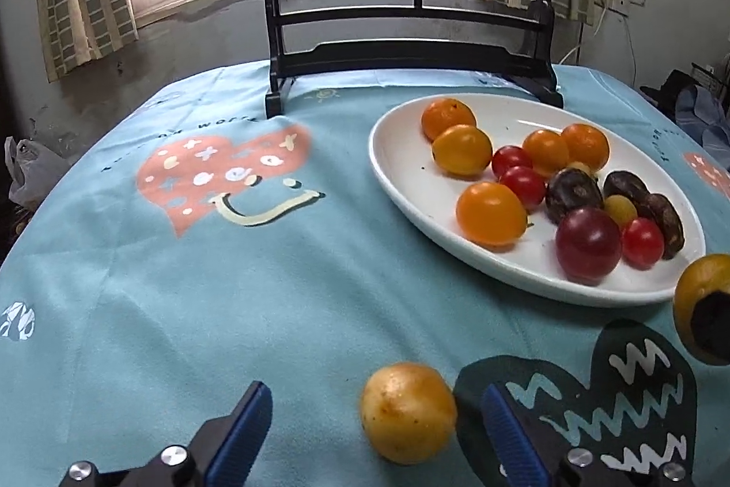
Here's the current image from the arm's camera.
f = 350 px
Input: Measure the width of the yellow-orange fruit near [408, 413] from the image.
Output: Approx. 33 mm.
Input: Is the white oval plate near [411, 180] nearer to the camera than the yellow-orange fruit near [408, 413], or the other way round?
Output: The yellow-orange fruit.
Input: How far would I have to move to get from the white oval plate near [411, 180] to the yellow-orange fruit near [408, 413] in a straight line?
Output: Approx. 166 mm.
